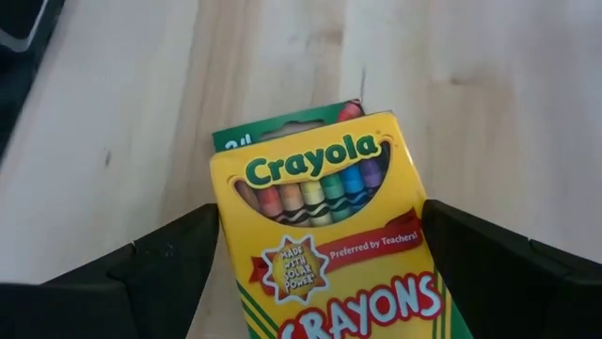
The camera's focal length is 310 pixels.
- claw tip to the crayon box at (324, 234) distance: 0.007 meters
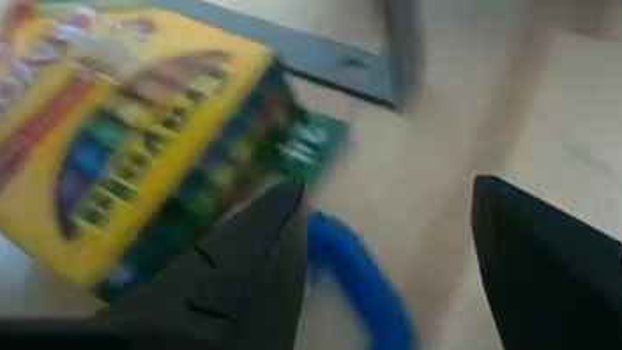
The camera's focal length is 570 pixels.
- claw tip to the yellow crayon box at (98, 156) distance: 0.076 meters
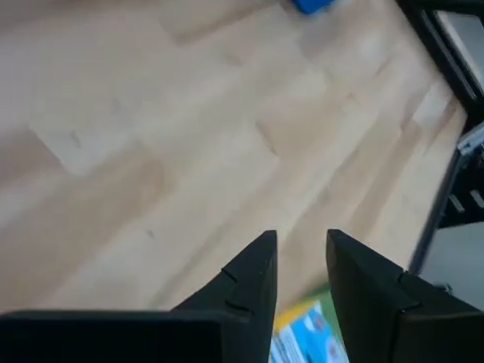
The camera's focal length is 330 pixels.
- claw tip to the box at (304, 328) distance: 0.156 meters
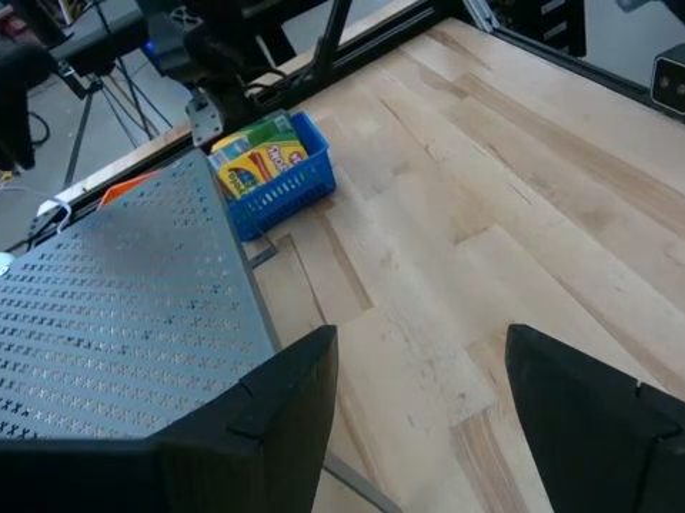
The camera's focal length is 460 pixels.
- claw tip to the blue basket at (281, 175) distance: 0.404 meters
